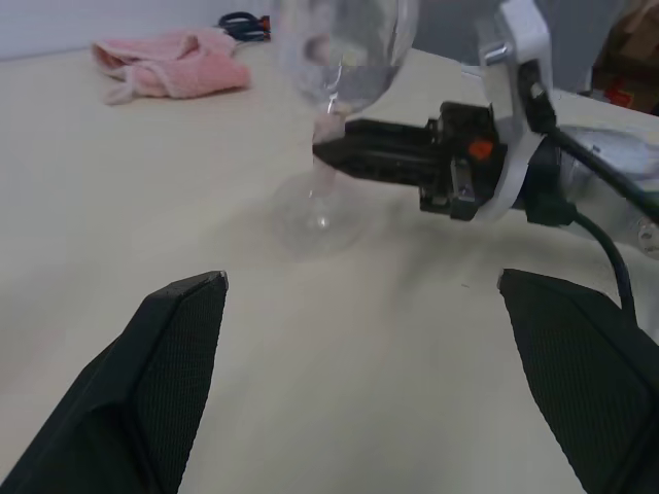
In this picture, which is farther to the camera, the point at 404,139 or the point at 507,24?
the point at 404,139

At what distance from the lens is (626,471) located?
6.2 cm

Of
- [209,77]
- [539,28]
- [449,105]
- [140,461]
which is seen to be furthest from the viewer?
[209,77]

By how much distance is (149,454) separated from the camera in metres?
0.062

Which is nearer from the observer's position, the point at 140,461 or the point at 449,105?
the point at 140,461

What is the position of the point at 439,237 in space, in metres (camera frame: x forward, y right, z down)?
(0.311, 0.083, -0.011)

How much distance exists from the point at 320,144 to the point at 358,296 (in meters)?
0.097

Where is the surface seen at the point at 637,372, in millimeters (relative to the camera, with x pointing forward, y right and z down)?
(60, 46, 18)

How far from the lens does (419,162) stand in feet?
0.772

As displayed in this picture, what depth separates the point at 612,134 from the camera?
8.55 inches

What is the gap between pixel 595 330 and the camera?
0.068m

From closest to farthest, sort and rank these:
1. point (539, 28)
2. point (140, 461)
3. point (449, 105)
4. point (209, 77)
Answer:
point (140, 461)
point (539, 28)
point (449, 105)
point (209, 77)

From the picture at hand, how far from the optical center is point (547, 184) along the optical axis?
227mm

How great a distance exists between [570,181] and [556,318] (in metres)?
0.178

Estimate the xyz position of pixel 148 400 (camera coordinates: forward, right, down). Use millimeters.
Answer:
(62, -27, 23)

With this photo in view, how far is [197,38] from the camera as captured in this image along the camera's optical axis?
48.5 centimetres

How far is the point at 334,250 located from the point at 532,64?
0.540ft

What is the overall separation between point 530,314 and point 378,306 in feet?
0.546

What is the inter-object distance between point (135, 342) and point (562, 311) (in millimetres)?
77

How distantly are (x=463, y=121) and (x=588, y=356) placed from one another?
181 mm

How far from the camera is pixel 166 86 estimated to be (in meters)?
0.437

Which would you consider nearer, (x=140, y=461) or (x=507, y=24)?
(x=140, y=461)

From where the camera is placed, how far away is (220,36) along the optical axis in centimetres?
55.6
